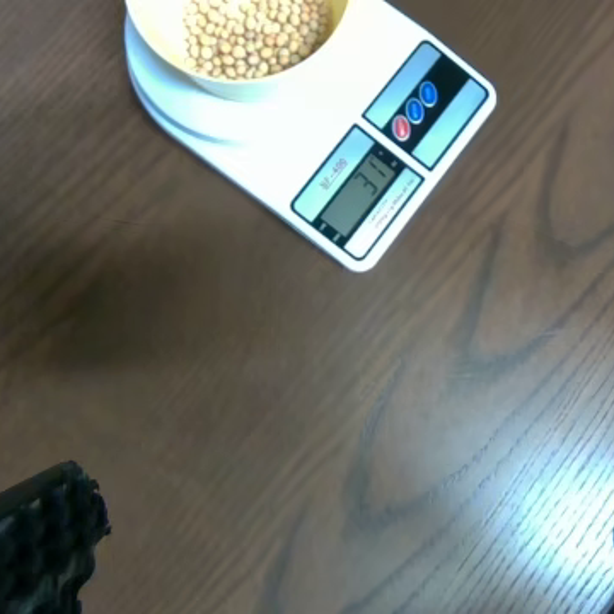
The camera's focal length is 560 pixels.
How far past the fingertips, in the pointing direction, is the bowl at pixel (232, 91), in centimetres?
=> 24.4
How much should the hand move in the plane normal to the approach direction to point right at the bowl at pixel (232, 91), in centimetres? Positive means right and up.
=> -7.1, 4.6
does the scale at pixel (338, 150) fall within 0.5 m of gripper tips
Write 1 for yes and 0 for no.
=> 1
